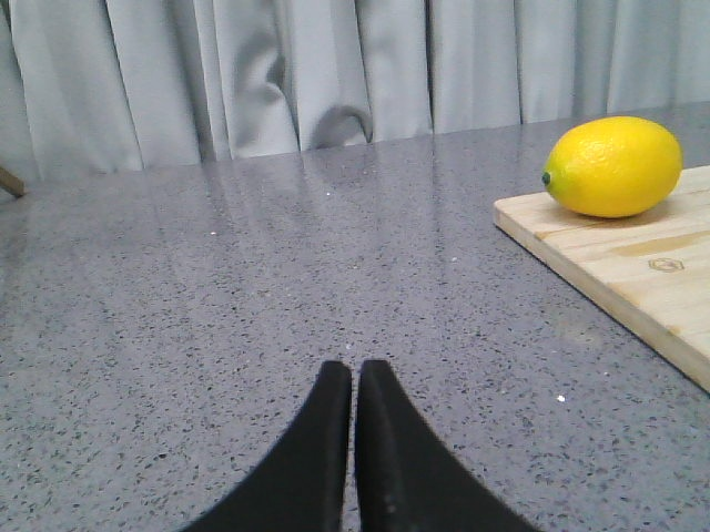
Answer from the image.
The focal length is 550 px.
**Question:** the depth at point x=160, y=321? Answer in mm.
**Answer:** I'd estimate 326 mm.

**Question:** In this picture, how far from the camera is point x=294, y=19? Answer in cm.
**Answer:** It's about 66.6 cm away.

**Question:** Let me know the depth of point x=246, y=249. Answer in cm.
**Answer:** 42.1 cm.

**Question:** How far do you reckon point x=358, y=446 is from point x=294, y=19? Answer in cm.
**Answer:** Roughly 64.5 cm in a straight line.

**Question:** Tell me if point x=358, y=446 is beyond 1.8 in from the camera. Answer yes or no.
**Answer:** yes

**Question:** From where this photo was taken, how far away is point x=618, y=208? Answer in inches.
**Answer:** I'd estimate 13.0 in.

